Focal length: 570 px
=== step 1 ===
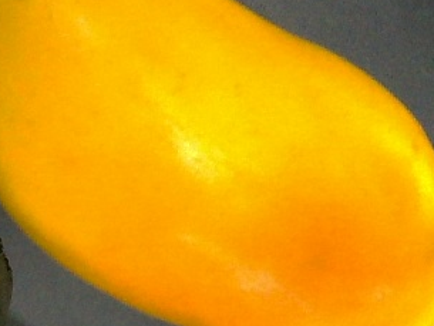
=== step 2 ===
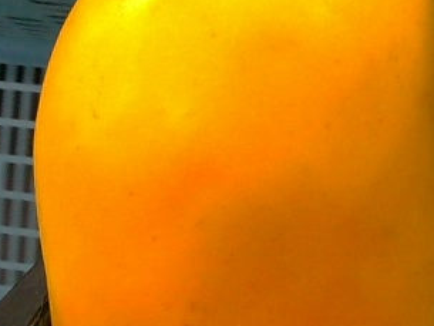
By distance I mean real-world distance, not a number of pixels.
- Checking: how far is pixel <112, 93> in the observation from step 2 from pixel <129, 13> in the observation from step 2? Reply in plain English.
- Between pixel <112, 93> in the observation from step 2 and pixel <129, 13> in the observation from step 2, the distance is 0.4in.
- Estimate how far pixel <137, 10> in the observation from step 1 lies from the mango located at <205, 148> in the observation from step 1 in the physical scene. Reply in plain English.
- The distance from the mango located at <205, 148> in the observation from step 1 to pixel <137, 10> in the observation from step 1 is 0.9in.
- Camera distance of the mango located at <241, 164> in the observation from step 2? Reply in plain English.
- Relative to the camera, the mango located at <241, 164> in the observation from step 2 sits at a depth of 2.4in.
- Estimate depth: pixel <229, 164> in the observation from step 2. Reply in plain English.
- The photo places pixel <229, 164> in the observation from step 2 at a depth of 2.4in.
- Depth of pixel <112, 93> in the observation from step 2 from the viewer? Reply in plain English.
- Pixel <112, 93> in the observation from step 2 appears at a camera distance of 2.5in.
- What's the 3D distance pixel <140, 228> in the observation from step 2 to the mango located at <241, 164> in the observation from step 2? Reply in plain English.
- In the real scene, pixel <140, 228> in the observation from step 2 and the mango located at <241, 164> in the observation from step 2 are separated by 0.5in, point to point.
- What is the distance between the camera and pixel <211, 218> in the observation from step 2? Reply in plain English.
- Measured from the camera, pixel <211, 218> in the observation from step 2 is 2.4in away.
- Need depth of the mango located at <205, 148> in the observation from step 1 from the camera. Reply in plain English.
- Judging by eye, the mango located at <205, 148> in the observation from step 1 is 3.3in from the camera.
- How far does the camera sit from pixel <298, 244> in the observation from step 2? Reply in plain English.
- Measured from the camera, pixel <298, 244> in the observation from step 2 is 2.5in away.
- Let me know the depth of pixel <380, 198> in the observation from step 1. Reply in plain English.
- The depth of pixel <380, 198> in the observation from step 1 is 3.8in.
